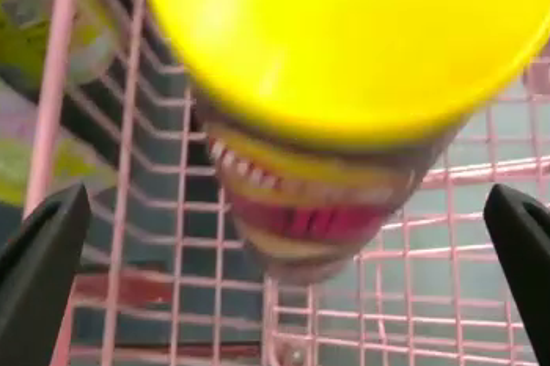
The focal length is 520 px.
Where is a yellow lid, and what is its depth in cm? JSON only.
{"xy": [352, 38], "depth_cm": 7.6}
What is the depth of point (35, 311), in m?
0.093
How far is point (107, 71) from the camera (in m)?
0.416
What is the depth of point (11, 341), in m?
0.084
